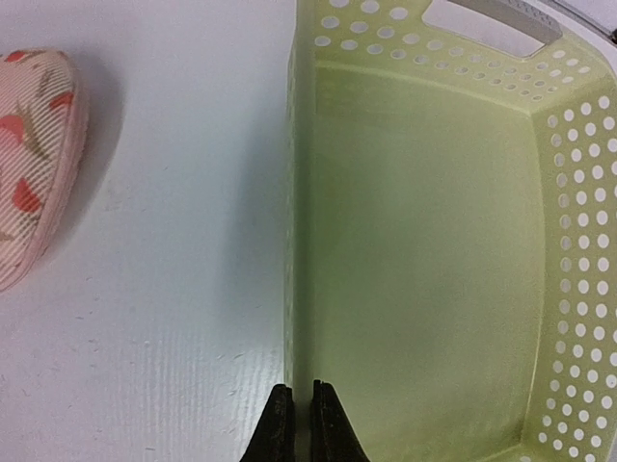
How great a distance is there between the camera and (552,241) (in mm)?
190

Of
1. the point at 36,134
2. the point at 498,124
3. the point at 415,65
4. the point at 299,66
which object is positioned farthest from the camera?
the point at 498,124

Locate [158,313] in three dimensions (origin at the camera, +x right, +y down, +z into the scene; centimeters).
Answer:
(-9.0, 5.1, 19.0)

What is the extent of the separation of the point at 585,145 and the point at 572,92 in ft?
0.129

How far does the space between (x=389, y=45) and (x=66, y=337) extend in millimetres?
282

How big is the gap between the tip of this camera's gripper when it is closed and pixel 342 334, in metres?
0.077

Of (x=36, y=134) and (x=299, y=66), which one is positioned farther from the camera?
(x=36, y=134)

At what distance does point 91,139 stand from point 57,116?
0.056 metres

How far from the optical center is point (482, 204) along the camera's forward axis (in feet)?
0.620

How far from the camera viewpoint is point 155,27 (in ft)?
0.666

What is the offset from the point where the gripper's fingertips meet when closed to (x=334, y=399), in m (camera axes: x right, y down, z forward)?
(0.008, -0.006, -0.012)

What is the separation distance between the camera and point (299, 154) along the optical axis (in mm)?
93

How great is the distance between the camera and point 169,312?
0.625ft

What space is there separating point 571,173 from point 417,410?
189 millimetres

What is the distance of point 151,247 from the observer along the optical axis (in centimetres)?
19.3

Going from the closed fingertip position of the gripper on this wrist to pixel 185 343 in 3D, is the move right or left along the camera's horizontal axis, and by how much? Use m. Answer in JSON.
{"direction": "left", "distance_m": 0.073}

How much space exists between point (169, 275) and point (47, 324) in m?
0.112

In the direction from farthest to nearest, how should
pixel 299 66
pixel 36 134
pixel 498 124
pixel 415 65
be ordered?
pixel 498 124
pixel 415 65
pixel 36 134
pixel 299 66

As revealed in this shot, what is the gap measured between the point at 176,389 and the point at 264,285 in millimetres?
92

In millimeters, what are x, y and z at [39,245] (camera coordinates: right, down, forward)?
(-150, 8, 148)

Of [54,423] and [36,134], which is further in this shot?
[54,423]

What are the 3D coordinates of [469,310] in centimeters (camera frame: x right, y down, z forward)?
(10.2, 4.8, 18.2)

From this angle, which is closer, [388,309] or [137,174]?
[388,309]

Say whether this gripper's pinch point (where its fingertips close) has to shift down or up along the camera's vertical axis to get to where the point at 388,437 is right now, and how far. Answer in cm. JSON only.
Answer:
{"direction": "down", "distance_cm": 7.3}

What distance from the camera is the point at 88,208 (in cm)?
19.3

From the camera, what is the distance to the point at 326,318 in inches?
6.55

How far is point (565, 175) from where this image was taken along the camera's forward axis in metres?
0.180
